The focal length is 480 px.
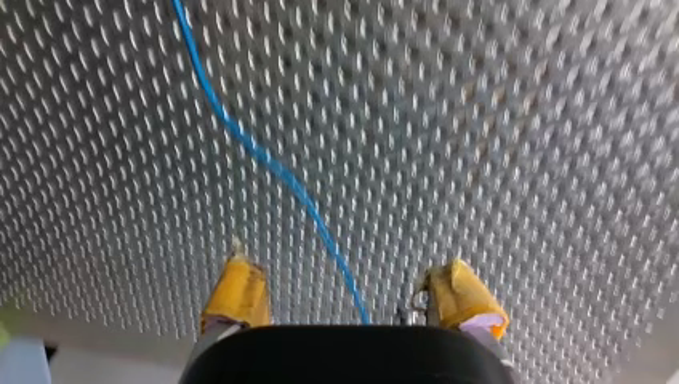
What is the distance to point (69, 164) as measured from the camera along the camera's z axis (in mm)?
398

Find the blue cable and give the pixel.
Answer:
(274, 168)

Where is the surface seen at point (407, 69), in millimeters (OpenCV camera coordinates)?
(42, -87, 309)

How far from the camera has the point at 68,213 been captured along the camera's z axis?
1.424ft

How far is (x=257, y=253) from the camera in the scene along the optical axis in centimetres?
43.1

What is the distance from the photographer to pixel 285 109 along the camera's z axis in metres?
0.338

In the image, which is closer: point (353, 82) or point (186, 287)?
point (353, 82)

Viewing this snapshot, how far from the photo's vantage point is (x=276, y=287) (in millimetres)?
455

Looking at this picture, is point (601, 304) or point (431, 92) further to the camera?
point (601, 304)

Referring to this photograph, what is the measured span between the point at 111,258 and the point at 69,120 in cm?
14.9

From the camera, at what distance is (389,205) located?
377 millimetres

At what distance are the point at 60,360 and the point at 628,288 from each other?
2.075 feet

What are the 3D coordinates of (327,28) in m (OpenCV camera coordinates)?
(-0.009, -0.110, 0.300)

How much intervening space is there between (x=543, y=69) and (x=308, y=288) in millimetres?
271

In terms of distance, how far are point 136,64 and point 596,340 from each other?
0.442 metres

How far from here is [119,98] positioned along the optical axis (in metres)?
0.352

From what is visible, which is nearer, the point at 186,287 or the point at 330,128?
the point at 330,128

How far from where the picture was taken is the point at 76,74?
1.132 feet
